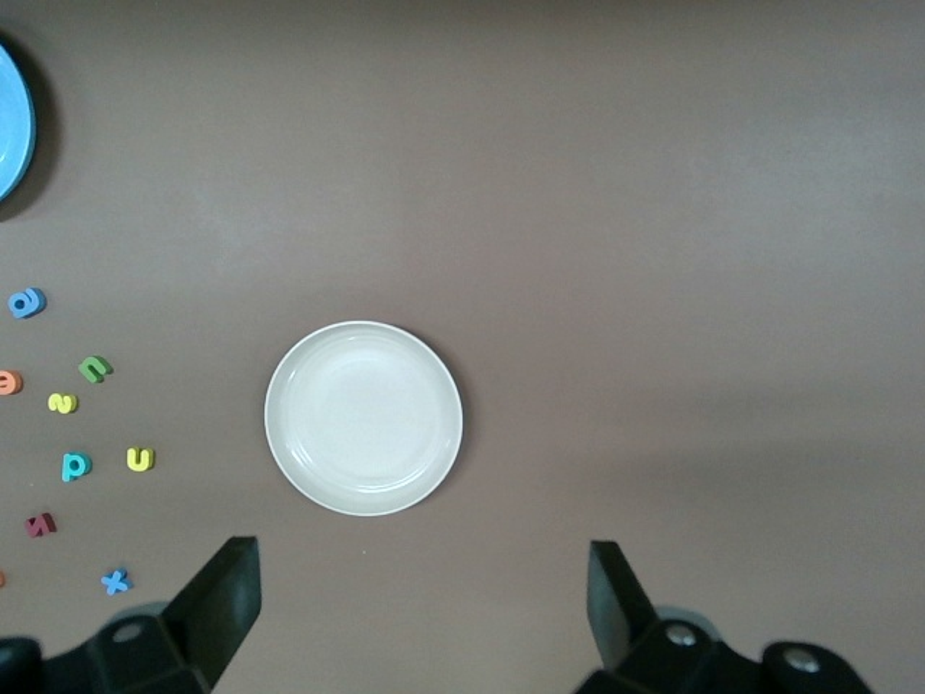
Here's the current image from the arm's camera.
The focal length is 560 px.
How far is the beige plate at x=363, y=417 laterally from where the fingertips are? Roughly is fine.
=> Roughly 4 inches to the left for the beige plate at x=363, y=417.
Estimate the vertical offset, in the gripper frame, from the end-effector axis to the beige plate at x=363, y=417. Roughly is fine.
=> The up/down offset of the beige plate at x=363, y=417 from the tool axis, in the end effector's frame, is 2 inches down.
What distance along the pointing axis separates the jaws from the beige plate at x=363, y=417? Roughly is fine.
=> 16 inches more.
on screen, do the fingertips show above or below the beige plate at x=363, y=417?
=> In the photo, the fingertips are below the beige plate at x=363, y=417.
